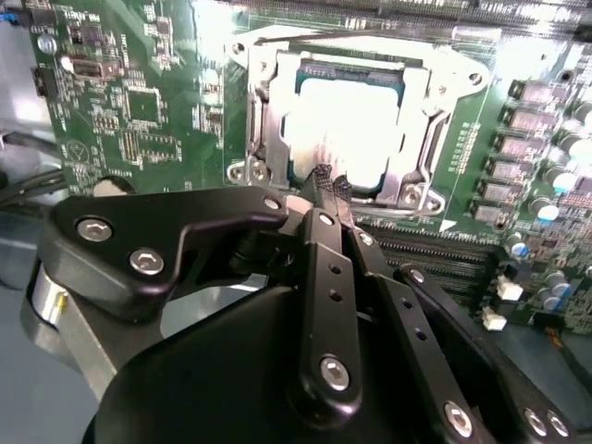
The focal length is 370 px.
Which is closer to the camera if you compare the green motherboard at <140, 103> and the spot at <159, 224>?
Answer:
the spot at <159, 224>
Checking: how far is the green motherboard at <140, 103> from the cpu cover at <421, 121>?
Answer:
12.5 cm
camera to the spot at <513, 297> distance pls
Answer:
16.5 cm
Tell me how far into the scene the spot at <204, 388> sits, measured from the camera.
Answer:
5.8 cm
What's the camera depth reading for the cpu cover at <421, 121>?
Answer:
14.6 cm
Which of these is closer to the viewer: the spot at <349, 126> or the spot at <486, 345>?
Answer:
the spot at <486, 345>
